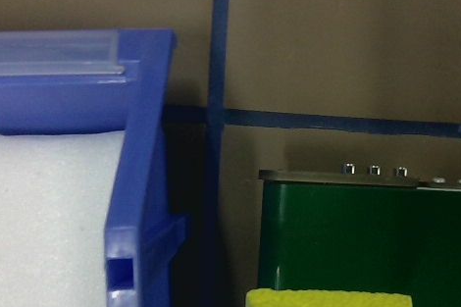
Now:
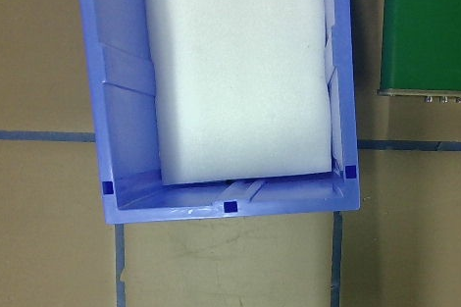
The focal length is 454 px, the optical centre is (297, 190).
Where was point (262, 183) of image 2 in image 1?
out of view
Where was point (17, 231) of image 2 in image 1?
out of view
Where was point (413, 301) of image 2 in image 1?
out of view
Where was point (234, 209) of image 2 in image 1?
out of view
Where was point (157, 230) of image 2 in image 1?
out of view
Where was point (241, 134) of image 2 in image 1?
out of view
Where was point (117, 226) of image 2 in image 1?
out of view
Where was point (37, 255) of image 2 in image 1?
out of view
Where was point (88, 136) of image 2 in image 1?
out of view
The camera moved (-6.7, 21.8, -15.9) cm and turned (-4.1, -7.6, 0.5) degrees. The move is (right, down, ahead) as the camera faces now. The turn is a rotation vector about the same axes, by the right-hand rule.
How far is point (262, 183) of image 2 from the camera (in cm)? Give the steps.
Same point in image 1: out of view, so can't triangulate
Depth by eye ≈ 44.4 cm
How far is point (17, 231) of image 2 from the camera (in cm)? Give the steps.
Same point in image 1: out of view, so can't triangulate
Depth by eye ≈ 51.1 cm
